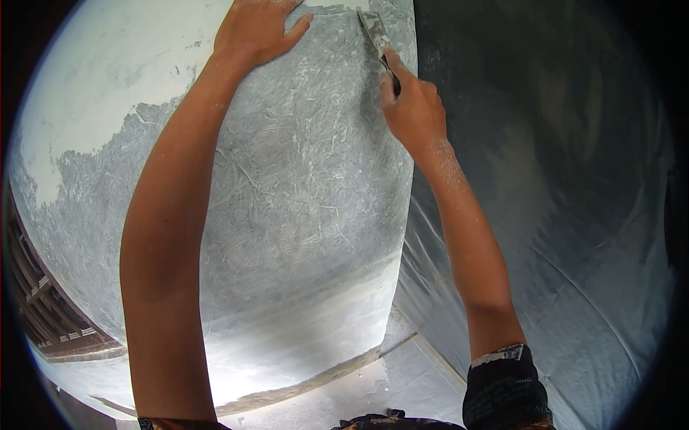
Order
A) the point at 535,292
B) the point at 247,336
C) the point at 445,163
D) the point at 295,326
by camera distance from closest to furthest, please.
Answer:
the point at 445,163, the point at 535,292, the point at 247,336, the point at 295,326

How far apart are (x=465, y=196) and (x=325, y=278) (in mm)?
371

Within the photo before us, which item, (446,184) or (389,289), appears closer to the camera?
(446,184)

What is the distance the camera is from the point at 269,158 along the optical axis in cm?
29.9

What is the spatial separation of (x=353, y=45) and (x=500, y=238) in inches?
19.27

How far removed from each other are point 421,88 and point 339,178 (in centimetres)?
20.8

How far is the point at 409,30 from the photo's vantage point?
10.25 inches

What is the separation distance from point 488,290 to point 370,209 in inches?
11.06

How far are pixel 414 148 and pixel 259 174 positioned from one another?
0.218 metres

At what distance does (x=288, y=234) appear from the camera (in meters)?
0.391

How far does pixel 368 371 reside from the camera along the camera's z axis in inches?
50.32

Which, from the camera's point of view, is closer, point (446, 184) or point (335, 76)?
point (446, 184)

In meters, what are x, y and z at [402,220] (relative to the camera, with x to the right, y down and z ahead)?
(0.141, 0.001, 0.524)

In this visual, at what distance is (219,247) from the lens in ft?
1.090

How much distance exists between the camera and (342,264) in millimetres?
506

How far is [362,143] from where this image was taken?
0.357 meters

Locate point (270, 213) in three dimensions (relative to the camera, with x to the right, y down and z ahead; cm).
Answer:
(-12.2, -1.1, 35.0)

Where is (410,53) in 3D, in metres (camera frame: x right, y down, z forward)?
(0.116, -0.292, 0.290)

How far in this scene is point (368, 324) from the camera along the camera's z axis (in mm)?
791

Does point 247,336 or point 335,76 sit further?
point 247,336

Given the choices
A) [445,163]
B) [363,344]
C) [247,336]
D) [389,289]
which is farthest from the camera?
[363,344]

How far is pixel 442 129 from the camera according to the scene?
239 millimetres

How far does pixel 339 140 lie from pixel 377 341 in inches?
41.06
